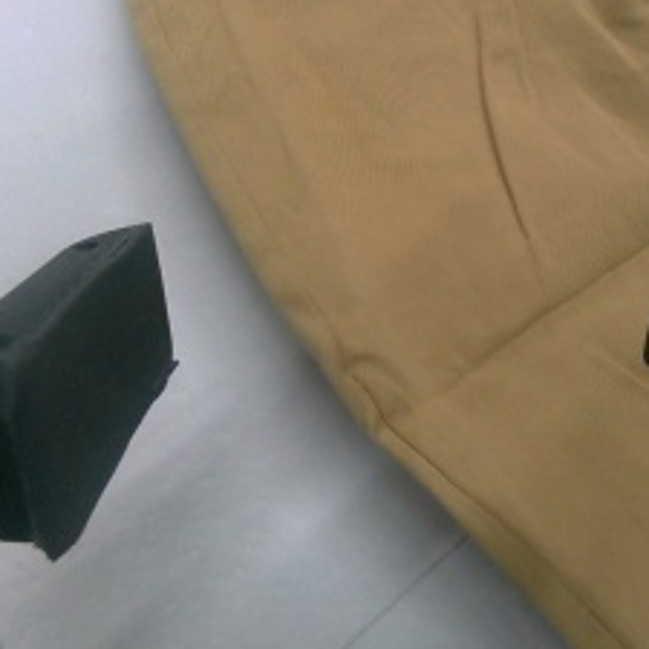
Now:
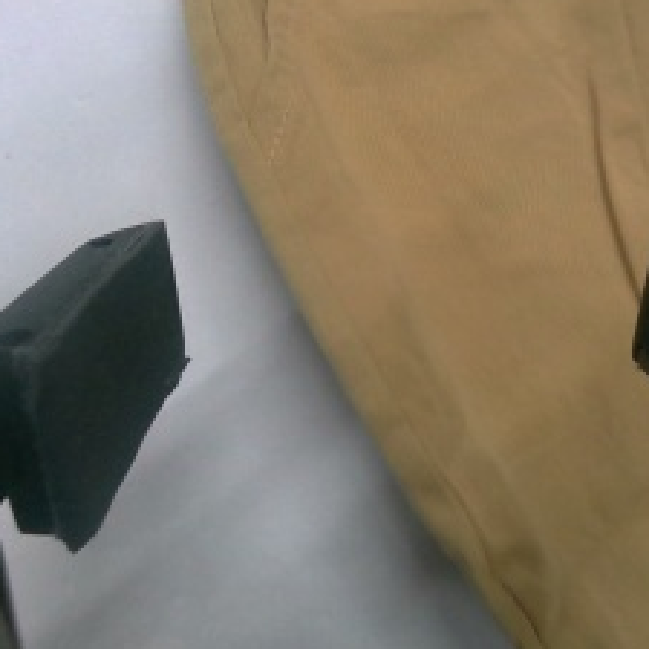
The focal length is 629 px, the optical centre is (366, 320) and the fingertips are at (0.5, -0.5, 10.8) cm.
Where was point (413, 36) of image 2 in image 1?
out of view
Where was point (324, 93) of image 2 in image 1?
[242, 26]
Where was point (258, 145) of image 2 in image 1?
[193, 91]
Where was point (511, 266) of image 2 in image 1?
[399, 162]
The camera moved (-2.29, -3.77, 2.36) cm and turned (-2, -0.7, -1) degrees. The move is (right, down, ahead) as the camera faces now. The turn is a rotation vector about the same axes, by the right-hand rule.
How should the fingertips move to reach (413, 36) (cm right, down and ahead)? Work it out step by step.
Match in image 1: out of view, so can't triangulate
Depth ~ 17.2 cm
Right of the camera = (x - centre x) * depth / focal length = (413 - 366) * 17.2 / 629 = 1.3 cm
Down from the camera = (y - centre y) * depth / focal length = (36 - 320) * 17.2 / 629 = -7.8 cm
Offset = (right, down, depth) - fingertips = (1.3, -7.8, 17.2) - (0.5, -0.5, 10.8) = (0.8, -7.3, 6.4) cm
Between the fingers? no
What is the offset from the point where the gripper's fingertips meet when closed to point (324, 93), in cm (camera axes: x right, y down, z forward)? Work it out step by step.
Match in image 1: (242, 26)
Lens distortion: small
Without the rotation = (242, 26) rotated by (2, 0.7, 1) degrees = (253, -3)
Parallax in y = -3 - 93 = -96 px
Pixels from centre = -3 - 320 = -323 px
Depth = (focal length * move down - pixels from centre * move ahead) / parallax = (629 * (-3.77) - (-323) * 2.36) / (-96) = (-2371.33 - (-762.28)) / (-96) = -1609.05 / (-96) = 16.8 cm
Right of the camera = (x - centre x) * depth / focal length = (324 - 366) * 16.8 / 629 = -1.1 cm
Down from the camera = (y - centre y) * depth / focal length = (93 - 320) * 16.8 / 629 = -6.1 cm
Offset = (right, down, depth) - fingertips = (-1.1, -6.1, 16.8) - (0.5, -0.5, 10.8) = (-1.6, -5.6, 6.0) cm
Between the fingers? no
